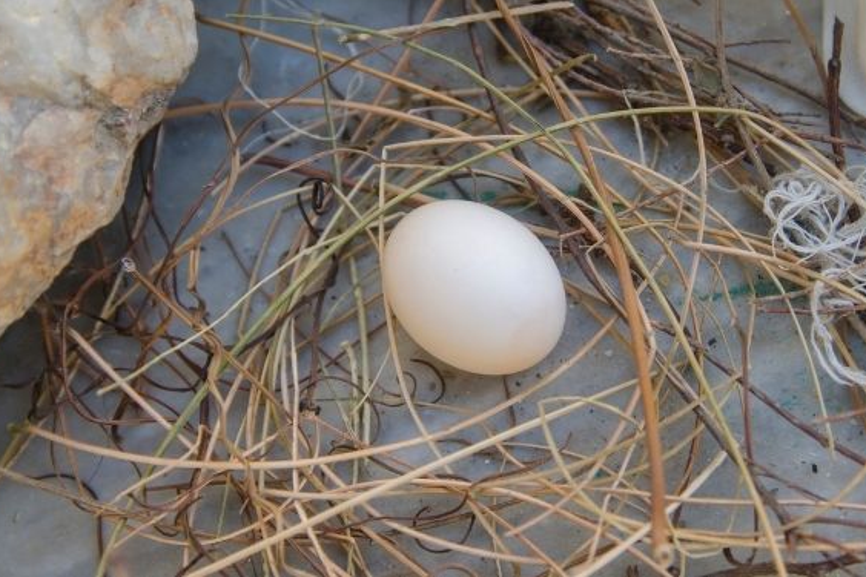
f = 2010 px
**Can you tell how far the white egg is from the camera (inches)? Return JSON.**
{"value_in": 13.9}

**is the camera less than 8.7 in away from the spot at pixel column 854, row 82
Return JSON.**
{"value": false}

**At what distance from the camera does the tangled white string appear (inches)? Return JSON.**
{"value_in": 14.6}

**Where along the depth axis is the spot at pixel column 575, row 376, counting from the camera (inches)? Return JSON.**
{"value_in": 15.1}

